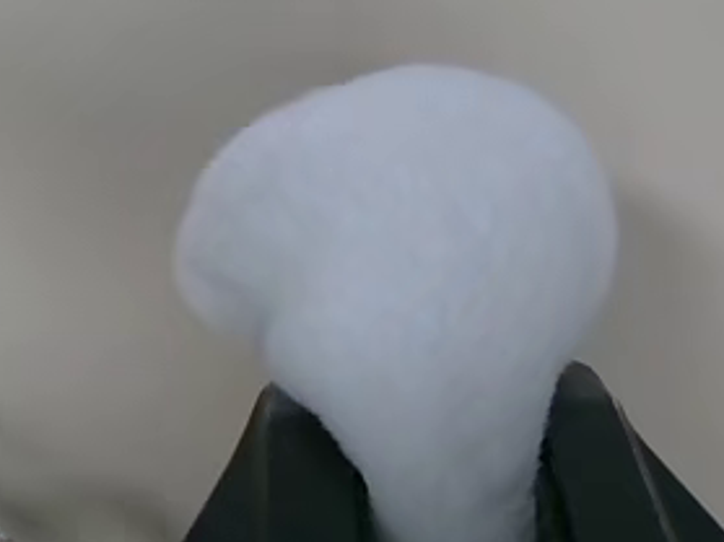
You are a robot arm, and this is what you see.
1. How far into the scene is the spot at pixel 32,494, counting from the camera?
0.112 m.
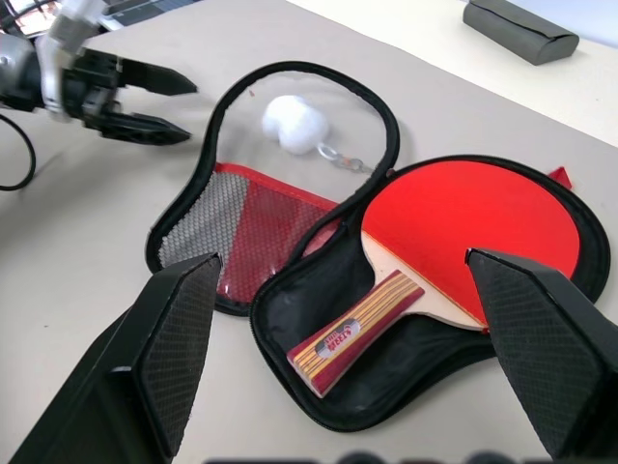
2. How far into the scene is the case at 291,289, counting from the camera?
0.269 m.
